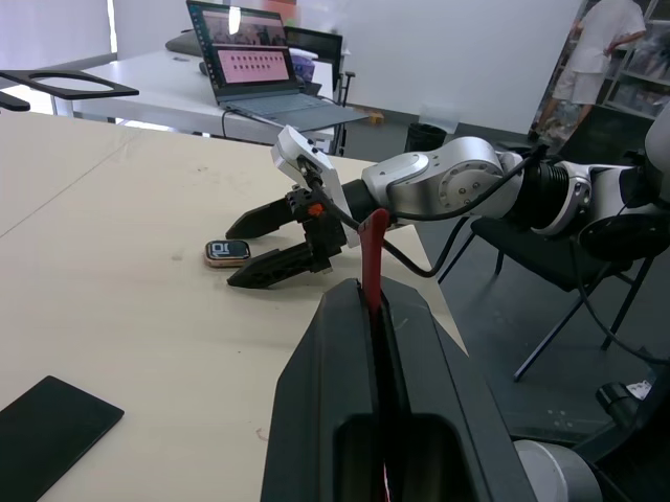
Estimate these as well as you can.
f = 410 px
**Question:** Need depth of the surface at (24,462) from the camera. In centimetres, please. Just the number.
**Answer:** 20.4

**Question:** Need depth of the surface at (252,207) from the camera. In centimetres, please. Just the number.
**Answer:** 48.6

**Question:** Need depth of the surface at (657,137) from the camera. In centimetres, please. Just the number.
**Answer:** 28.9

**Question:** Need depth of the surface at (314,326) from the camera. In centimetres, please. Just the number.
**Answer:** 7.6

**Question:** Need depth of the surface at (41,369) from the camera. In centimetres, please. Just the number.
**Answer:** 25.6

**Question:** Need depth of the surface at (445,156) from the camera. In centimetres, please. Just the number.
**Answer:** 34.8

